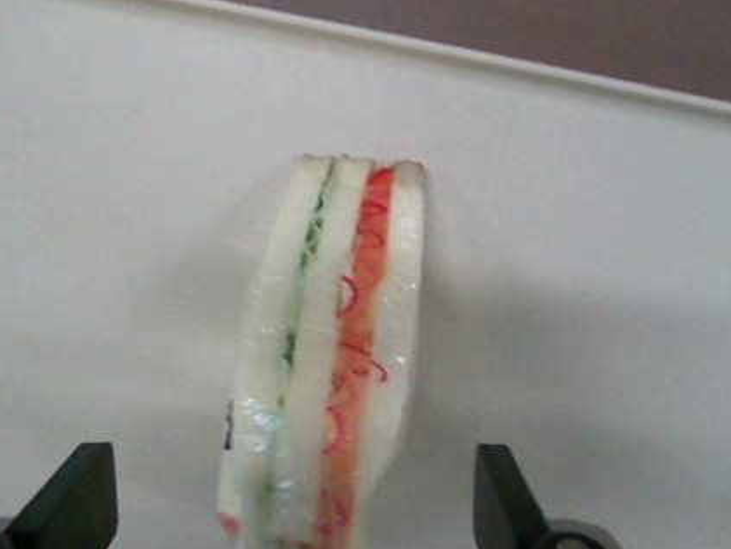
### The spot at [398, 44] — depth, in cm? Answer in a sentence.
The depth is 23.9 cm.

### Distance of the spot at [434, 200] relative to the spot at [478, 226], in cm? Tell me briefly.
About 1.9 cm apart.

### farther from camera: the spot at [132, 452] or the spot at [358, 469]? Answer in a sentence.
The spot at [132, 452] is farther.

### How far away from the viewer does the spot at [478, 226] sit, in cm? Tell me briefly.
Depth: 25.4 cm.

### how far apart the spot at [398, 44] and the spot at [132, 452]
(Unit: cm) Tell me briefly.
~19.0 cm

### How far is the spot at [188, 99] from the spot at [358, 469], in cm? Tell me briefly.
About 14.7 cm, straight-line.

